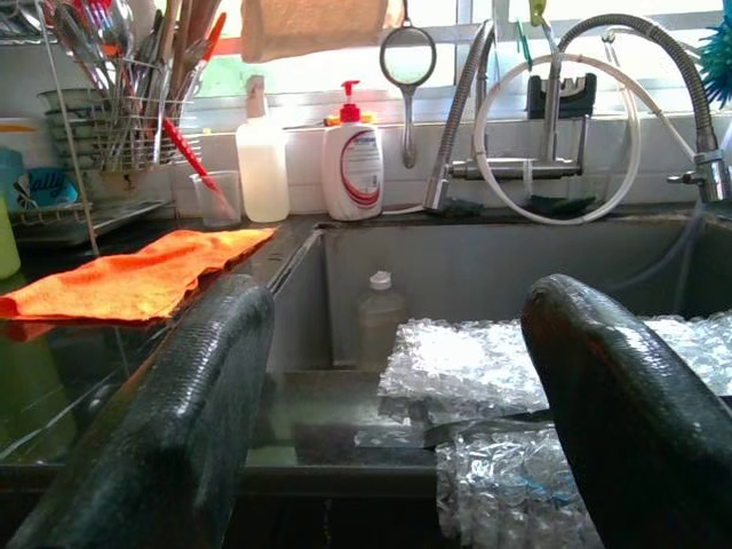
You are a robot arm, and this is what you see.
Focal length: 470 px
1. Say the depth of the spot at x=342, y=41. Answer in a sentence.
The camera is separated from the spot at x=342, y=41 by 25.2 inches.
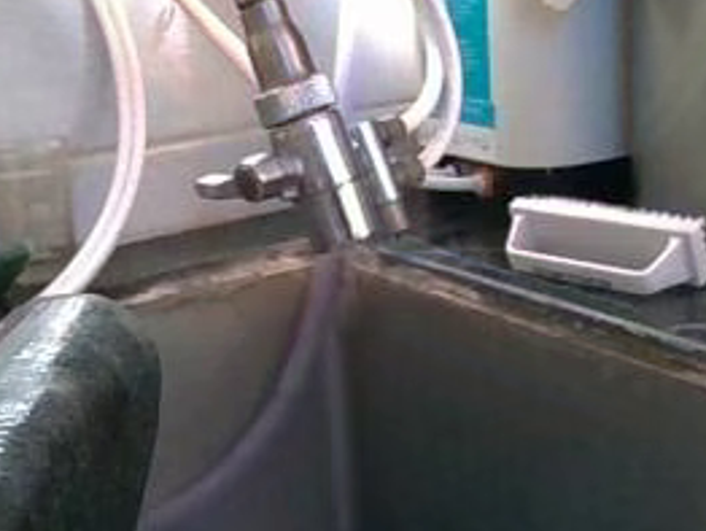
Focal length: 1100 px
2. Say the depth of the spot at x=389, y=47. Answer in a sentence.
The camera is separated from the spot at x=389, y=47 by 21.2 inches.
